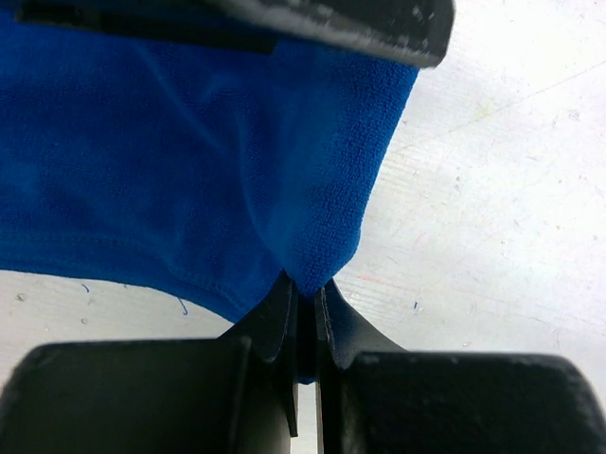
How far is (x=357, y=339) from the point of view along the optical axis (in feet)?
0.264

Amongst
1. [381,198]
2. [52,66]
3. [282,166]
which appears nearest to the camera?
[282,166]

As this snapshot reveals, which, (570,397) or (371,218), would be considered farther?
(371,218)

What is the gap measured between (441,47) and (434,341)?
0.183m

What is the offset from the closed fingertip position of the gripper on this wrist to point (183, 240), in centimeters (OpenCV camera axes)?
(-5.9, -1.4, 2.6)

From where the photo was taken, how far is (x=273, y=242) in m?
0.135

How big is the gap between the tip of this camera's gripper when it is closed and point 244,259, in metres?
0.036

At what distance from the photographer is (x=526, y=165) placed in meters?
0.219

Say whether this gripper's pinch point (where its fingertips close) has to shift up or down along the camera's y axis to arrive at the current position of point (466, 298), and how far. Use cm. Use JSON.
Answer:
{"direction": "down", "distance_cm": 2.2}

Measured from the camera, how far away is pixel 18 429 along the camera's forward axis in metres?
0.029

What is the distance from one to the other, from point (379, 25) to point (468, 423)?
68 mm

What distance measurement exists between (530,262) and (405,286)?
0.082m

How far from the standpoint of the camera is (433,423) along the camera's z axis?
0.097 feet

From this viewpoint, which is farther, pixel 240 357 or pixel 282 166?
pixel 282 166

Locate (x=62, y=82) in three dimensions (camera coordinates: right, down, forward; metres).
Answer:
(-0.109, -0.066, 0.161)

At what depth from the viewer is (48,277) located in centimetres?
18.9

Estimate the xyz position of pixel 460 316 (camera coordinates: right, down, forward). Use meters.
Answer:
(0.091, 0.051, 0.226)

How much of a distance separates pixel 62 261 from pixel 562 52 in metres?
0.293

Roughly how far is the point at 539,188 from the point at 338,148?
0.166 metres

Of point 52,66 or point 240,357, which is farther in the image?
point 52,66

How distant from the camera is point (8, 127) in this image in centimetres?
16.4

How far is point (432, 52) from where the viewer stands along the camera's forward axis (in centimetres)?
8.4

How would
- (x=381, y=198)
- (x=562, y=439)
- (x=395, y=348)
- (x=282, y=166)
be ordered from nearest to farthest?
(x=562, y=439)
(x=395, y=348)
(x=282, y=166)
(x=381, y=198)

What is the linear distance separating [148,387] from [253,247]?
0.137 m

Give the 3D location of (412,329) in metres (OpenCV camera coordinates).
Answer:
(0.061, 0.058, 0.222)

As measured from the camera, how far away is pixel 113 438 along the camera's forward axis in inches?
1.14

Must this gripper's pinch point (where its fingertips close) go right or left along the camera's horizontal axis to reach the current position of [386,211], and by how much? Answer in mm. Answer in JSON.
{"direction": "right", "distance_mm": 44}
